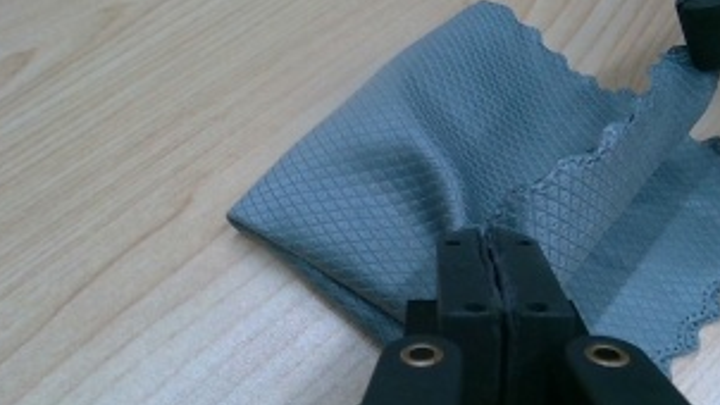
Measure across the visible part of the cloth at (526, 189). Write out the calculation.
Actual span ≈ 12.1 cm
Opposite edges: (379, 72), (700, 328)
Span in pixels = √((700 - 379)² + (328 - 72)²) = 411 px
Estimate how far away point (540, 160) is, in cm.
16.3
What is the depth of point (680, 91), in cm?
12.5
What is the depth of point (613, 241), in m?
0.152
